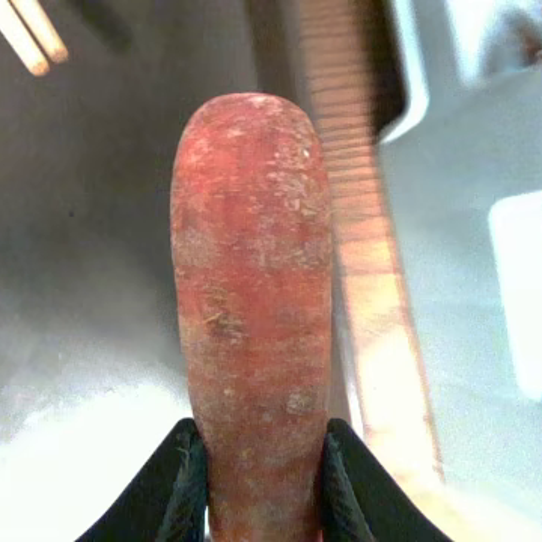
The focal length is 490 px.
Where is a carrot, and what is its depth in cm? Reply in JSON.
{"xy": [249, 190], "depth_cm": 7.5}
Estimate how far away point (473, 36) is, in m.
0.142
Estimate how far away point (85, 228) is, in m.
0.172
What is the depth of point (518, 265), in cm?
14.4
